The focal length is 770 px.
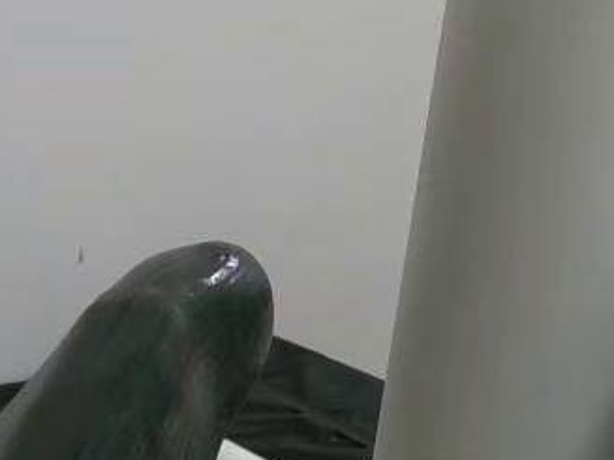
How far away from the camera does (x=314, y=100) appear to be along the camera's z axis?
77.0cm

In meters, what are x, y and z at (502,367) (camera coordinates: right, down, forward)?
(0.021, 0.015, 0.080)

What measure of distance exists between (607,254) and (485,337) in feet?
0.05

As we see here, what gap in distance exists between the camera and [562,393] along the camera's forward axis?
0.262 feet

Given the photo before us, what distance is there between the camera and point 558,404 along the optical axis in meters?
0.08

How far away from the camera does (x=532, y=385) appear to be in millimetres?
80

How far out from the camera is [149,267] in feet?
0.28

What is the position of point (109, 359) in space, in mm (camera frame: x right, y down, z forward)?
(-17, 11, 67)

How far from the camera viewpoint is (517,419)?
0.08m

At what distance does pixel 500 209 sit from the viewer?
78 mm

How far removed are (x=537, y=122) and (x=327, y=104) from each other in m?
0.72

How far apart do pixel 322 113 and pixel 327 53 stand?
0.06 meters

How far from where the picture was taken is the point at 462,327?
8.2cm

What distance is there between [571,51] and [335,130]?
2.387 feet

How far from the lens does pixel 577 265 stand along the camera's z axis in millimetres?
77

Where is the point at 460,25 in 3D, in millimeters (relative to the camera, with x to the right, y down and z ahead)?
(17, -22, 81)
